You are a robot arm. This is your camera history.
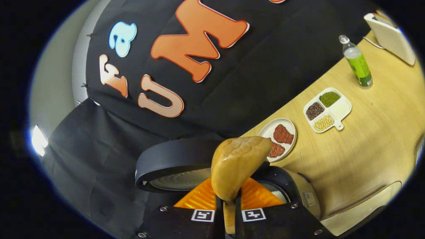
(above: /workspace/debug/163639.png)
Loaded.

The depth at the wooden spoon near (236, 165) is 81 millimetres.
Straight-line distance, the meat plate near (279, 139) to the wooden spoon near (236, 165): 469 millimetres.
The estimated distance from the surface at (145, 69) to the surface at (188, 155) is 618 millimetres.
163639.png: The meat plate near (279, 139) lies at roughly 477 millimetres from the camera.
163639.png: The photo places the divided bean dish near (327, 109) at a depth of 321 millimetres.
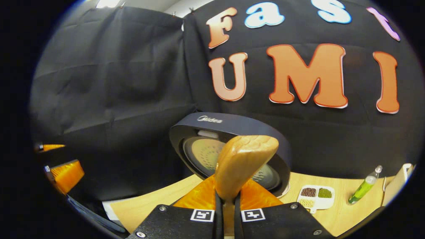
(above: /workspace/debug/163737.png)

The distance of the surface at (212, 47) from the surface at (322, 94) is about 675 millimetres.
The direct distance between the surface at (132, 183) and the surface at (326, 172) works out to 1173 millimetres.
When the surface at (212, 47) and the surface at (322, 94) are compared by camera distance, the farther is the surface at (212, 47).
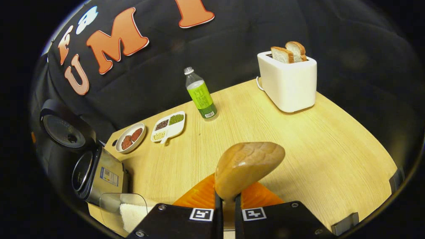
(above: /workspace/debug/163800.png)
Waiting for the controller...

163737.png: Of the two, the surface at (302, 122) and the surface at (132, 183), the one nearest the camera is the surface at (302, 122).
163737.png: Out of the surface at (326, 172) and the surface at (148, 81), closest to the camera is the surface at (326, 172).
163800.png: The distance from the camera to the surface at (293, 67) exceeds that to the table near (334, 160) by 66 millimetres.
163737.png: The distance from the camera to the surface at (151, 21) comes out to 634 millimetres.
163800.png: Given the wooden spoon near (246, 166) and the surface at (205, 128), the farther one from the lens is the surface at (205, 128).
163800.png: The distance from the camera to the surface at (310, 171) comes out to 191 millimetres.
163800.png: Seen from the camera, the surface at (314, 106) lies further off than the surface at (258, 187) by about 206 millimetres.
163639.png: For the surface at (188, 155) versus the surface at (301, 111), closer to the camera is the surface at (188, 155).
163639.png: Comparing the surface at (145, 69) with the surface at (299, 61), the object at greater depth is the surface at (145, 69).
